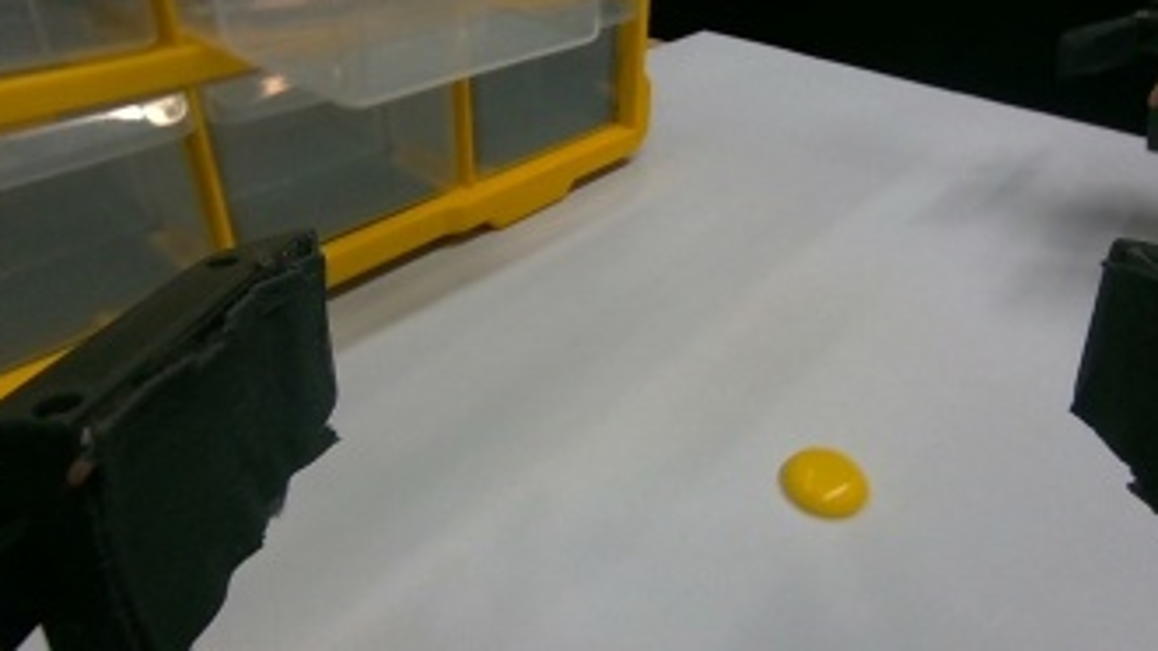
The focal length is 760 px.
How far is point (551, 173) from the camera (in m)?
0.415
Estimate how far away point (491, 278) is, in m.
0.359
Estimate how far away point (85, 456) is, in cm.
5.6
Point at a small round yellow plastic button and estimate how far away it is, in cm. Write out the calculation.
Pixel: (827, 488)
Edge pixels: (781, 483), (865, 483)
Span in pixels = 865 - 781 = 84 px
True span ≈ 2.8 cm
Distance = focal length × true span / span in pixels = 760 × 2.8 / 84 = 25.3 cm
